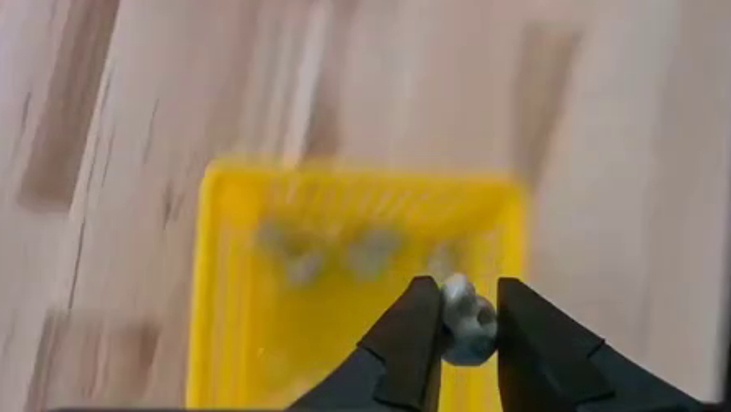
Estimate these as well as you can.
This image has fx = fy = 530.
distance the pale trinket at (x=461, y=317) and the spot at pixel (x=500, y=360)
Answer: 1.2 cm.
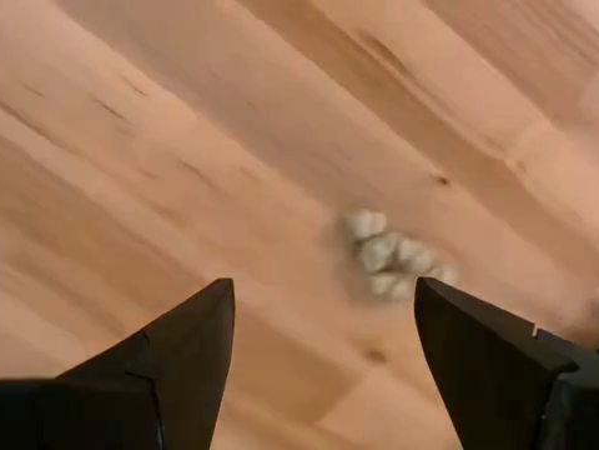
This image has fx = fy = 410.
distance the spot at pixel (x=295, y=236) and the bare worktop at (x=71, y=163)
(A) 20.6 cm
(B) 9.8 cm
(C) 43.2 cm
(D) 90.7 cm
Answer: B
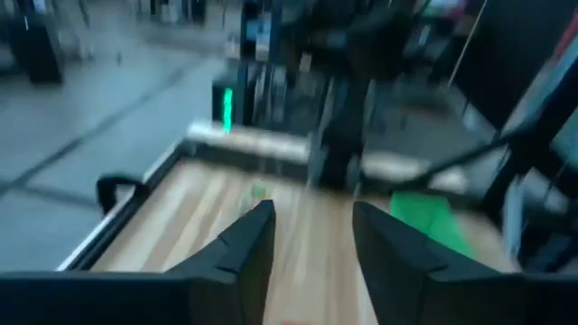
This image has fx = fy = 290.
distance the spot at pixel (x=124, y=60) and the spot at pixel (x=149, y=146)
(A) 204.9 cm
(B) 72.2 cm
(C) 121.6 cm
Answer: A
